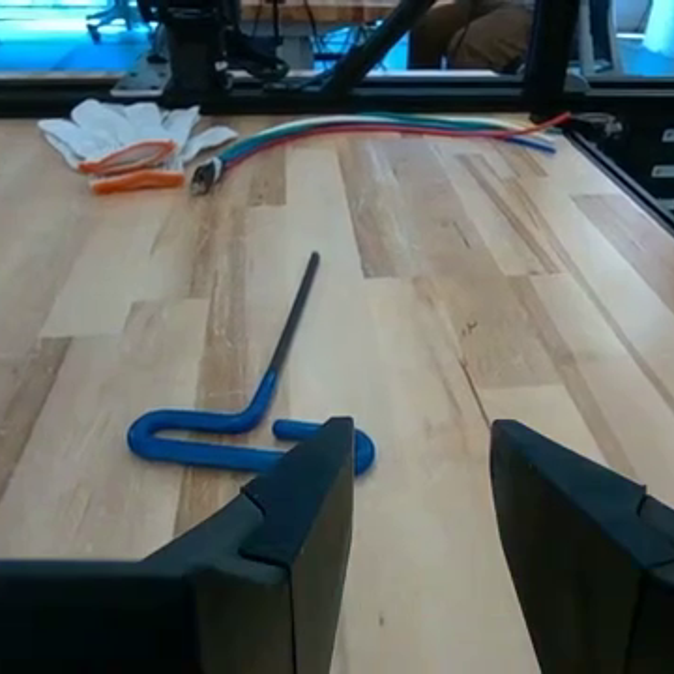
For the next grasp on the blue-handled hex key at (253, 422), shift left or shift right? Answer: Left!
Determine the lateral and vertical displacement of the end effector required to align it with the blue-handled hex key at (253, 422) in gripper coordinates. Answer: 6.1 centimeters left and 6.8 centimeters down.
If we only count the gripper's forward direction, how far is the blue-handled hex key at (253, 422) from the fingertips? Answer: Approx. 14.2 centimeters.
